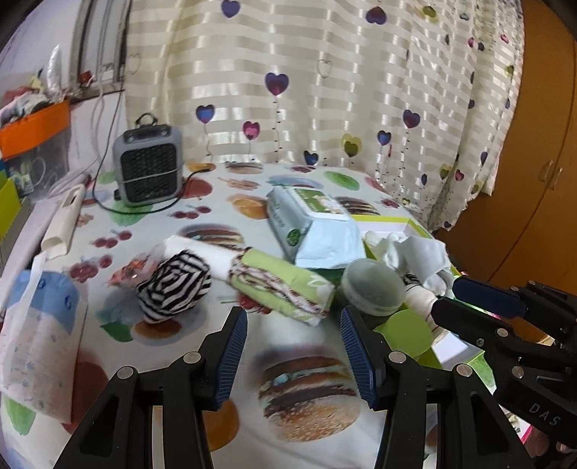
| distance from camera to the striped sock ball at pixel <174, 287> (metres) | 0.214 |
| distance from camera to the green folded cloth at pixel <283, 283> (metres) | 0.235 |
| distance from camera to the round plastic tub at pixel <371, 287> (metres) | 0.219 |
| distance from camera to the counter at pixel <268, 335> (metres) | 0.222 |
